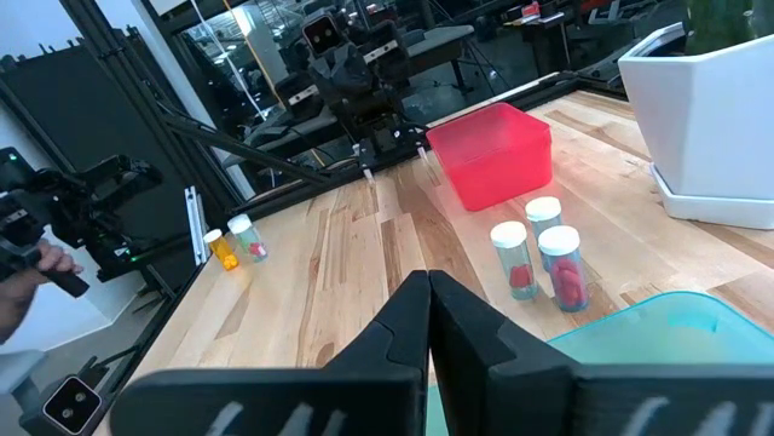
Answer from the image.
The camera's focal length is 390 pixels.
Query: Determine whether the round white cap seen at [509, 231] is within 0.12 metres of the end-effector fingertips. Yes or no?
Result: no
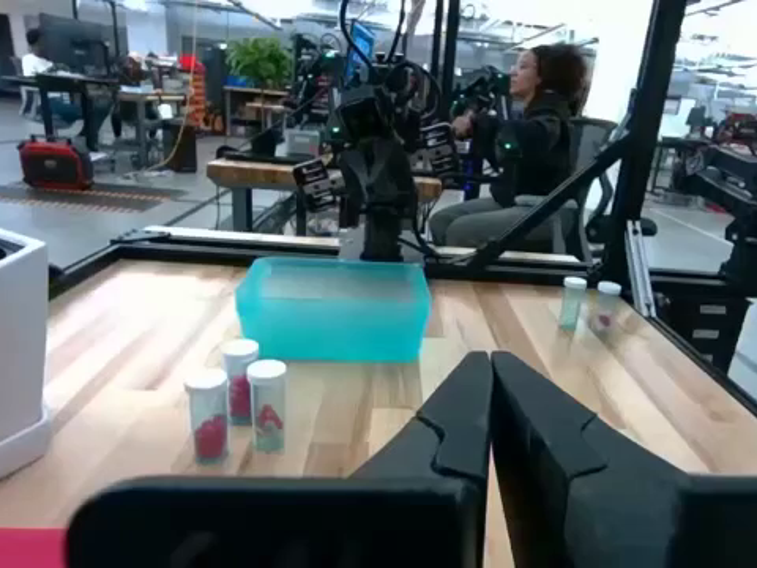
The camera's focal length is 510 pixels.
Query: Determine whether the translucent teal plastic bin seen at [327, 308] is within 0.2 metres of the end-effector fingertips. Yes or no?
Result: no
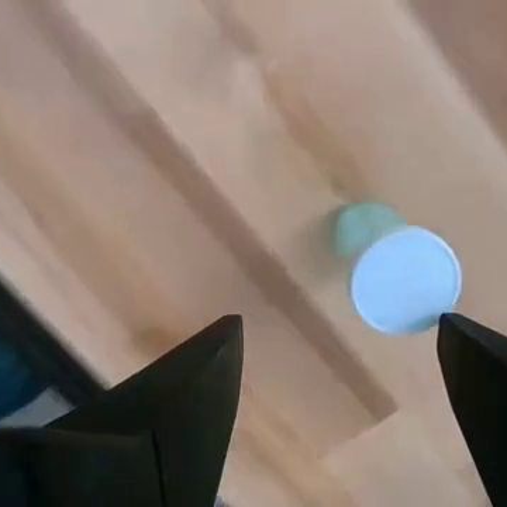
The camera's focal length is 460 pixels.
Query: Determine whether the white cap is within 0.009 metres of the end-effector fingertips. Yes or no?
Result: no
